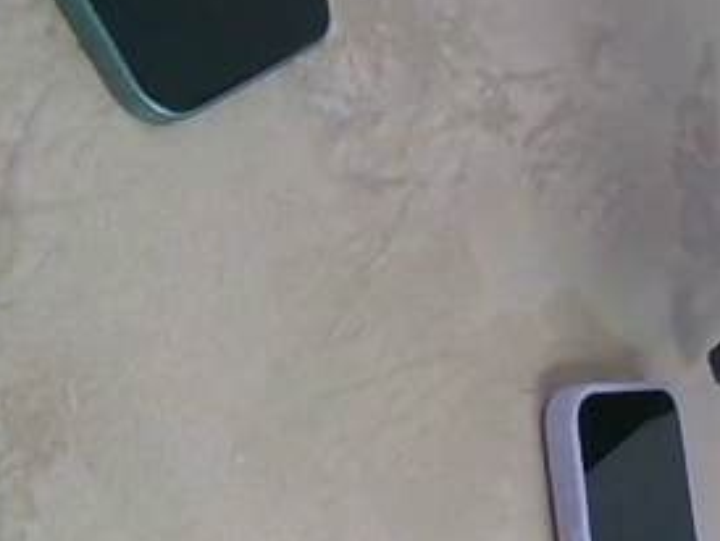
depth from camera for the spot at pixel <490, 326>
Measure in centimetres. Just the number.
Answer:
31.3
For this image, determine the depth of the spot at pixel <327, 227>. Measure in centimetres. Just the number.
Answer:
27.3
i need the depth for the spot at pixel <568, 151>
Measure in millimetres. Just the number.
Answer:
367
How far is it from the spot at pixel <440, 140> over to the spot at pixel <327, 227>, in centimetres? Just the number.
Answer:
6.0
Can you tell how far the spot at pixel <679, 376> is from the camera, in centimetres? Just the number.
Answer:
39.4
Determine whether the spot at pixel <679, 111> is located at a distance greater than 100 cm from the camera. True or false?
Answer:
false
